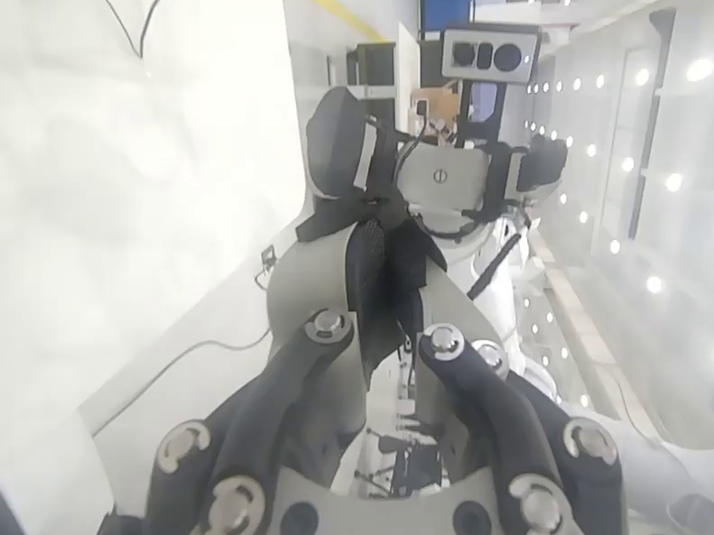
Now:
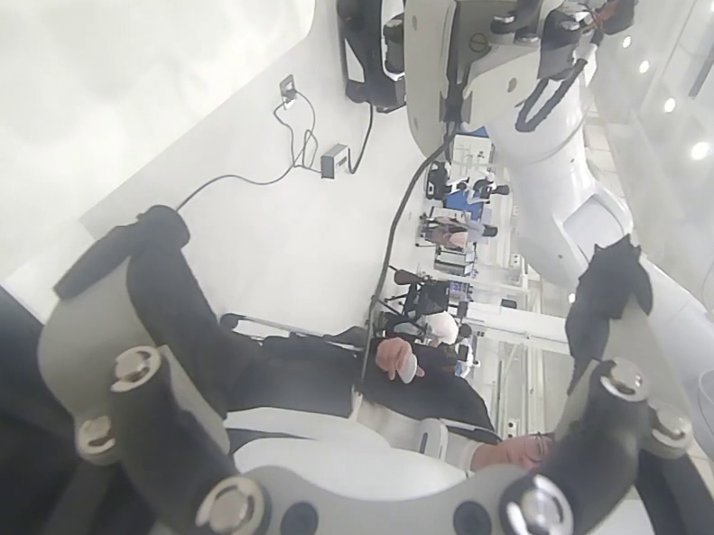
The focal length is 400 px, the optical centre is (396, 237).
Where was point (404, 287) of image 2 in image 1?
[391, 456]
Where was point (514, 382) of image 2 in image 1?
out of view
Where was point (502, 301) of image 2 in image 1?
hidden
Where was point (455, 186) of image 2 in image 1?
hidden
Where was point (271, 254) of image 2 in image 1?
hidden
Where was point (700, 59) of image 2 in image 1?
[628, 207]
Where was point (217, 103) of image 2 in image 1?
[228, 268]
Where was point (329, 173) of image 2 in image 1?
hidden
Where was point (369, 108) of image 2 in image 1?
hidden
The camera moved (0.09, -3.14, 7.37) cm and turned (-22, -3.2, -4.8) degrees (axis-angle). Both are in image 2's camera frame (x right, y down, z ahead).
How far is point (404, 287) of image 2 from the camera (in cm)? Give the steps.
In image 1: (391, 456)
Lens distortion: small
With the camera's turn undone = (391, 456) rotated by (22, 3.2, 4.8) degrees = (403, 284)
Disparity in y = 284 - 287 = -3 px, too small to triangulate
Depth by eye ≈ 448.9 cm
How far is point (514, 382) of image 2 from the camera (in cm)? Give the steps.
In image 1: out of view, so can't triangulate
Depth by eye ≈ 535.2 cm
